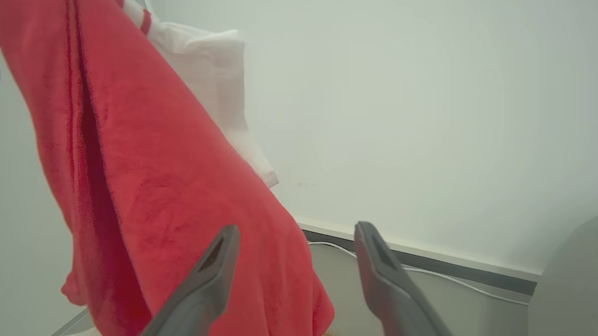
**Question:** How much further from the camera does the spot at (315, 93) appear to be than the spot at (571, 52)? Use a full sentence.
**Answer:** In this image, the spot at (315, 93) is behind the spot at (571, 52) by roughly 256 millimeters.

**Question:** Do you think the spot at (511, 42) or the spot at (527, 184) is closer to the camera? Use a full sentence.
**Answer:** Of the spot at (511, 42) and the spot at (527, 184), the one in front from the camera's view is the spot at (511, 42).

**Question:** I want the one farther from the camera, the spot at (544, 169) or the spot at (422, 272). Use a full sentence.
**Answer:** Measured from the camera, the farther of the spot at (544, 169) and the spot at (422, 272) is the spot at (422, 272).

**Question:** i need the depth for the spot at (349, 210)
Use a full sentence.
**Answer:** The depth of the spot at (349, 210) is 778 millimeters.

